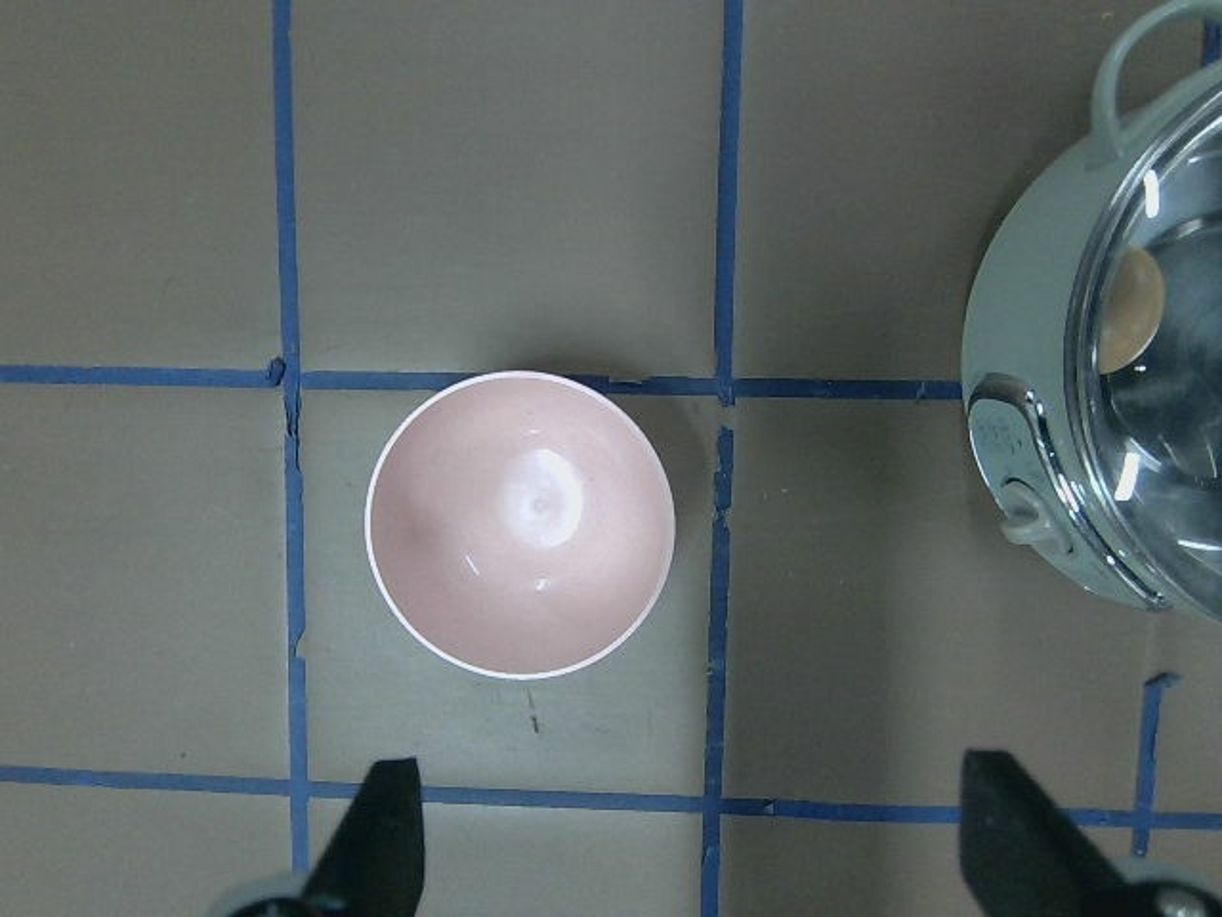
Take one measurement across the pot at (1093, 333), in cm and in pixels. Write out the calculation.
True size: about 21.4 cm
Edge pixels: (1092, 92), (1092, 591)
Apparent size = 591 - 92 = 499 px
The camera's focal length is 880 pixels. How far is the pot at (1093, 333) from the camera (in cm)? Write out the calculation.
Depth = focal length * true size / apparent size = 880 * 21.4 / 499 = 37.7 cm
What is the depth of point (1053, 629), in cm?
48.3
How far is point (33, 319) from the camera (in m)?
0.492
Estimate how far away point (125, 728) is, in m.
0.516
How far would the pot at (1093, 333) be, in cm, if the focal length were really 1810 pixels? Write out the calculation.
Depth = focal length * true size / apparent size = 1810 * 21.4 / 499 = 77.6 cm
